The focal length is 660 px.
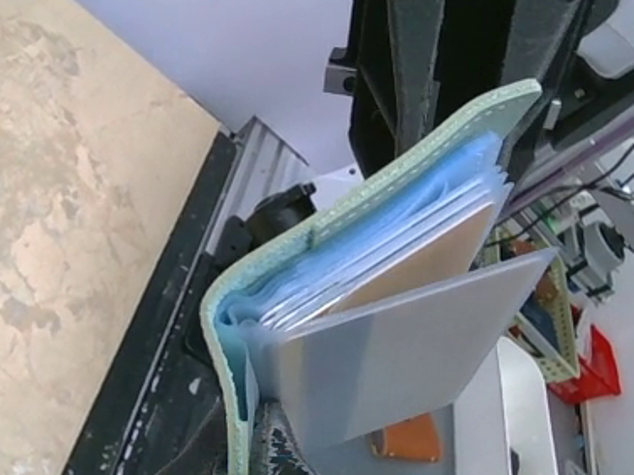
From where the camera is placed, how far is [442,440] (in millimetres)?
783

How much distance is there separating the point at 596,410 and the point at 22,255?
3.09m

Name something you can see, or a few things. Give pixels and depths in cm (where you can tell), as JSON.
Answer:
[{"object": "grey credit card", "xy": [407, 361]}, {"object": "tan card", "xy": [459, 241], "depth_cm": 15.2}, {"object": "green cover", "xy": [451, 125]}]

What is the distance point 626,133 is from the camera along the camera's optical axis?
2.552 feet

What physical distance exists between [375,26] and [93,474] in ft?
1.34

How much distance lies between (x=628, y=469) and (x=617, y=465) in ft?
0.19

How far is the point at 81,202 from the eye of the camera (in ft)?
1.99

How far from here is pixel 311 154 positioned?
908 mm

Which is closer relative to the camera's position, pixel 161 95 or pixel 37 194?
pixel 37 194

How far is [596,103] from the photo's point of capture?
0.52 meters

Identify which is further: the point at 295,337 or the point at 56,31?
the point at 56,31

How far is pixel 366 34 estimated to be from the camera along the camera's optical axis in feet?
0.66

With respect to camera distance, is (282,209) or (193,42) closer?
(282,209)

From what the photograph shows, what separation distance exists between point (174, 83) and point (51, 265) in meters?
0.39

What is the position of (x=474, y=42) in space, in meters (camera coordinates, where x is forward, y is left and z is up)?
(0.184, -0.042, 0.052)

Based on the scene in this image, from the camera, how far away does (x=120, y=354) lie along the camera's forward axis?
0.55 m

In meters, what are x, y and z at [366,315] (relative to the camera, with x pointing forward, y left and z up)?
(0.130, -0.010, -0.016)

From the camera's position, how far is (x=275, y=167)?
86.3cm
